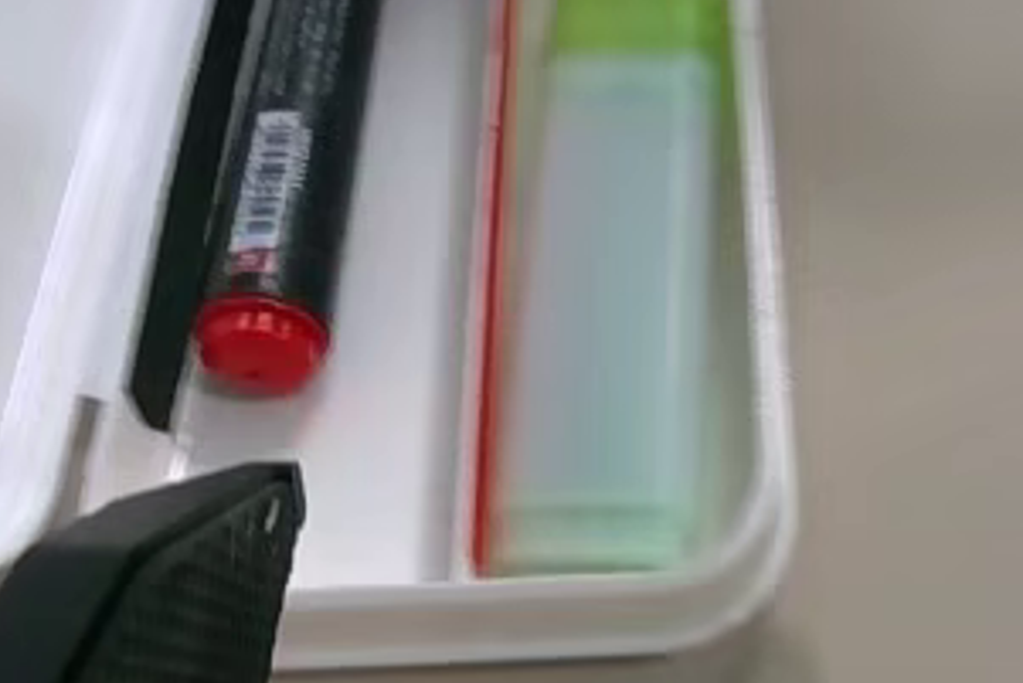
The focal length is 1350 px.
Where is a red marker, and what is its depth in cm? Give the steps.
Location: (280, 86)
Edge pixels: (253, 84), (364, 102)
Apparent span = sqrt((364 - 253)^2 + (102 - 84)^2) = 112 px
Physical span: about 1.6 cm
Depth = focal length * physical span / apparent span = 1350 * 1.6 / 112 = 19.3 cm
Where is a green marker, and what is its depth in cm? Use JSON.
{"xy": [616, 239], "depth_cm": 18.7}
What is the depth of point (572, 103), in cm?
19.8
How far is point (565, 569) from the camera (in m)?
0.160
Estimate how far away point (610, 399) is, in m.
0.173
